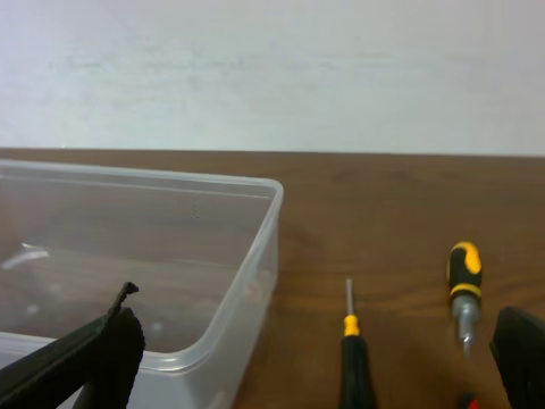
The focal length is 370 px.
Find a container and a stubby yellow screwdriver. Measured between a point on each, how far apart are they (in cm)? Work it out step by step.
Container: pixel (69, 228), depth ≈ 36.3 cm
Stubby yellow screwdriver: pixel (466, 265), depth ≈ 33.2 cm
Offset in the image plane ≈ 38.1 cm
Depth offset = 36.3 − 33.2 = 3.1 cm
Straight-line distance = √(offset in the image plane² + depth offset²) = √(38.1² + 3.1²) = 38.2 cm
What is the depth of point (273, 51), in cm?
53.7
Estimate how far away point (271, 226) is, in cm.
27.7
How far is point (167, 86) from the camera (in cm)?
57.2
